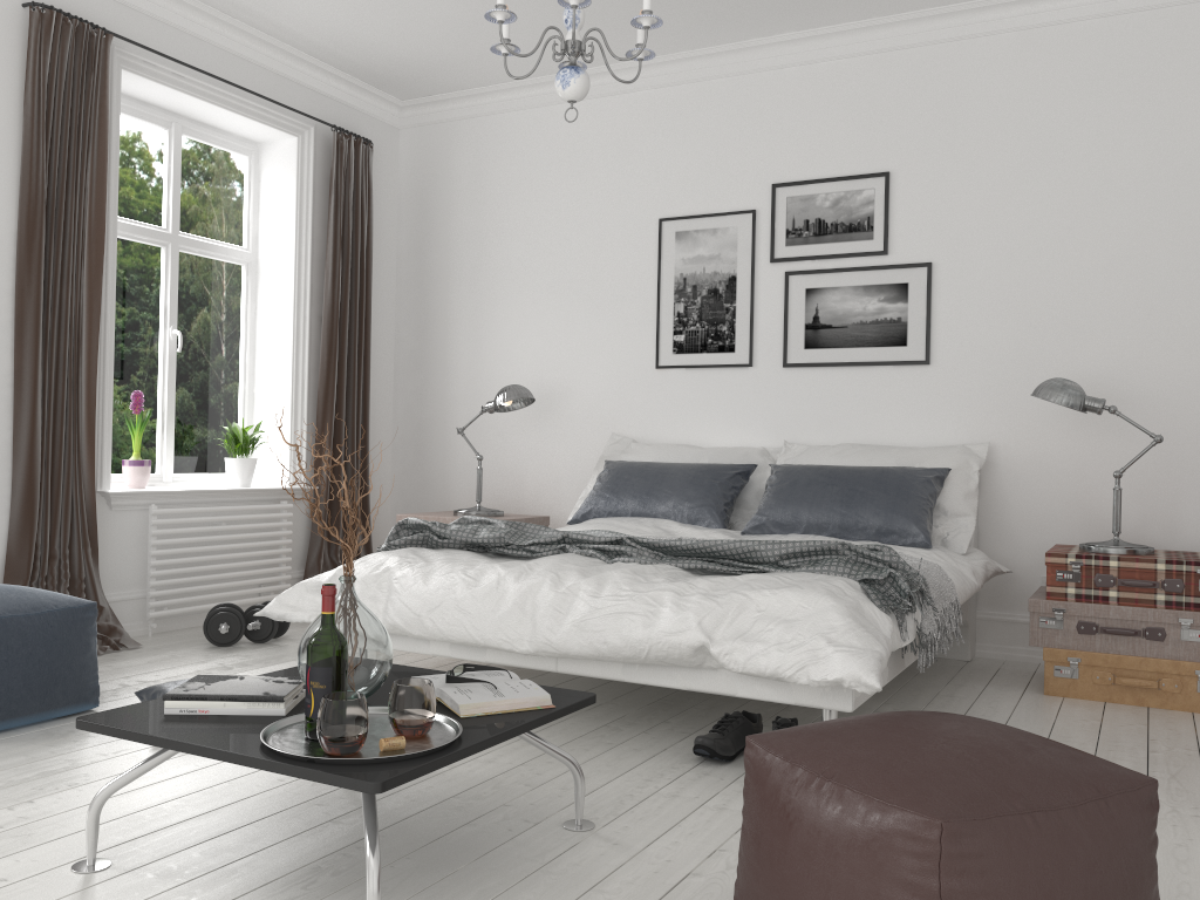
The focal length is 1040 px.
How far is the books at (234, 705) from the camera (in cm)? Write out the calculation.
Edge pixels: (164, 714), (303, 700)
Actual size ≈ 31.0 cm
Size in the image = √((303 − 164)² + (714 − 700)²) = 140 px
Distance = focal length × actual size ÷ size in the image = 1040 × 31.0 ÷ 140 = 230.3 cm
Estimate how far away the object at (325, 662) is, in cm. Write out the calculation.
Edge pixels: (334, 584), (311, 739)
Actual size ≈ 31.3 cm
Size in the image = √((334 − 311)² + (739 − 584)²) = 157 px
Distance = focal length × actual size ÷ size in the image = 1040 × 31.3 ÷ 157 = 207.3 cm
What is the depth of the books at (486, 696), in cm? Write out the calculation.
Edge pixels: (420, 676), (553, 705)
Actual size ≈ 31.8 cm
Size in the image = √((553 − 420)² + (705 − 676)²) = 136 px
Distance = focal length × actual size ÷ size in the image = 1040 × 31.8 ÷ 136 = 243.2 cm
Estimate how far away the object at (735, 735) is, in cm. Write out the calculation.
Edge pixels: (693, 751), (798, 722)
Actual size ≈ 32.1 cm
Size in the image = √((798 − 693)² + (751 − 722)²) = 109 px
Distance = focal length × actual size ÷ size in the image = 1040 × 32.1 ÷ 109 = 306.3 cm
